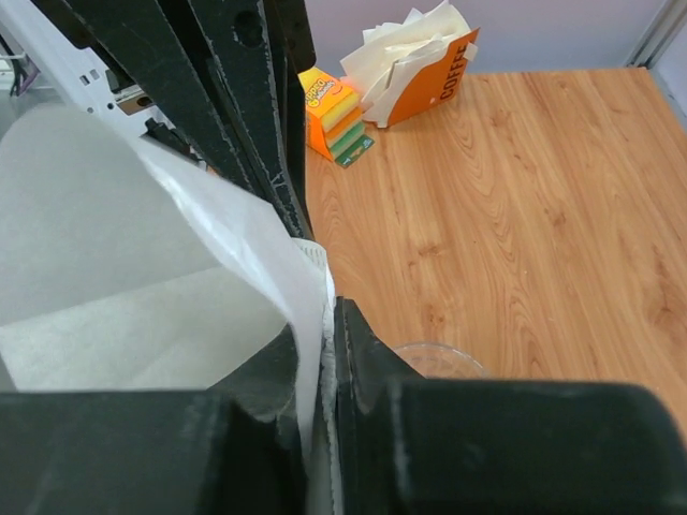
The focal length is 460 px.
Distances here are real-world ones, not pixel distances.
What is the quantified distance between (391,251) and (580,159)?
0.321 meters

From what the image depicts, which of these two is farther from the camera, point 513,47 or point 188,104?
point 513,47

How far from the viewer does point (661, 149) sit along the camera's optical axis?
67.8 cm

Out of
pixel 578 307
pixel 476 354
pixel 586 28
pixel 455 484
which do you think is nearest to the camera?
pixel 455 484

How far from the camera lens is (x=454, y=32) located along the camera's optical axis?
0.606 metres

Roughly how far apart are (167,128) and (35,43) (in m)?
0.128

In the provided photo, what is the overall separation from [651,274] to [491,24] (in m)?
0.442

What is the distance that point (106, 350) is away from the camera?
0.131 metres

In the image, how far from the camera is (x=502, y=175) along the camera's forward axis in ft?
2.111

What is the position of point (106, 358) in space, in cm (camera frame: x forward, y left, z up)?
(13.1, 6.9, -2.9)

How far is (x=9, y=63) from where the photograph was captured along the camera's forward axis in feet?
2.245

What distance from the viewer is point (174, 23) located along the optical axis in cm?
11.7

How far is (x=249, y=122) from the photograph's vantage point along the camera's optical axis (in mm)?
132

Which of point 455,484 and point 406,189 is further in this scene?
point 406,189

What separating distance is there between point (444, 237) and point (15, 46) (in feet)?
2.259

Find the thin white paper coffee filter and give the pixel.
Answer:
(127,258)

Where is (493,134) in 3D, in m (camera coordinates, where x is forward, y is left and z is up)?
(0.679, -0.219, 0.180)

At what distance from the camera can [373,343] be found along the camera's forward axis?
10.3cm
